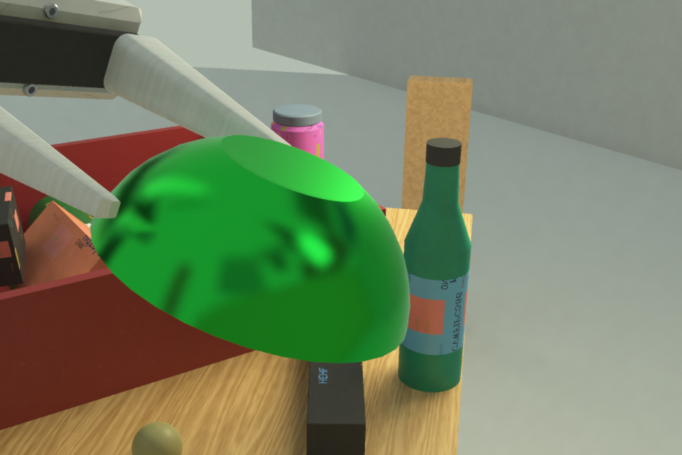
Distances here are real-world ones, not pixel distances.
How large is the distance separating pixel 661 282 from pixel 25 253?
225.2 cm

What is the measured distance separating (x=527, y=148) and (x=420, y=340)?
3348 millimetres

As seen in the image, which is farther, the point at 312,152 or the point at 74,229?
the point at 312,152

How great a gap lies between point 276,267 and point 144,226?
31 mm

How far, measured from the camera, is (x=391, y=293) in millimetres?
202

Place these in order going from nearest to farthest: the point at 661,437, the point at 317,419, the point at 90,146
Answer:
1. the point at 317,419
2. the point at 90,146
3. the point at 661,437

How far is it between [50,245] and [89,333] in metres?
0.161

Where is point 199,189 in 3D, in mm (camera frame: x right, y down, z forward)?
(-32, -8, 191)

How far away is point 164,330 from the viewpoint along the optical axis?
0.792m

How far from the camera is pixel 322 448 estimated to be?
2.263ft

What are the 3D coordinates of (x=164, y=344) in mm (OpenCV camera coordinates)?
(-163, 108, 797)

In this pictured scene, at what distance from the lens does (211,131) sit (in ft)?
0.911

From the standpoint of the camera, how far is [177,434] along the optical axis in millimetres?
679

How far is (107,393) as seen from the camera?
0.780m

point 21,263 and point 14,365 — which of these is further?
point 21,263

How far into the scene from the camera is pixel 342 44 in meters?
5.372

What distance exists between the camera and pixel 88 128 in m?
4.192
